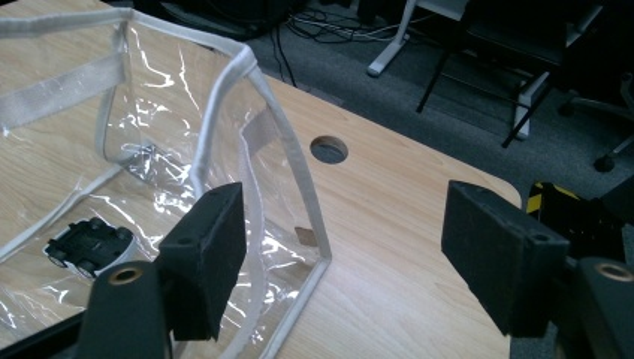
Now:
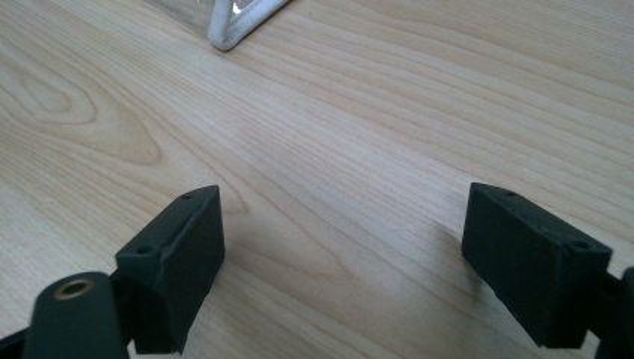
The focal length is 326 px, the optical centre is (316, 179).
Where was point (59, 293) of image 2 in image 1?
on the gripper
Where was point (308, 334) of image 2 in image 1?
out of view
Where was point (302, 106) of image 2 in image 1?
out of view
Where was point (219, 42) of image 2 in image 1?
out of view
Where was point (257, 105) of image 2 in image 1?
out of view
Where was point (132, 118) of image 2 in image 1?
out of view
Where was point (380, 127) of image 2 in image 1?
out of view
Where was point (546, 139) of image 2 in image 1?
out of view
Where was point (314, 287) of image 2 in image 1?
out of view
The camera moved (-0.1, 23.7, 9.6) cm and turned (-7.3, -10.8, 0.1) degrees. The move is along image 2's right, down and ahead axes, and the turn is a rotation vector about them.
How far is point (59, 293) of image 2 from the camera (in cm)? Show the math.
In image 1: it moves with the camera, so can't triangulate
Estimated depth ≈ 5.5 cm
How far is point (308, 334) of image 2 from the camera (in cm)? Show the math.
In image 1: out of view, so can't triangulate
Estimated depth ≈ 9.2 cm
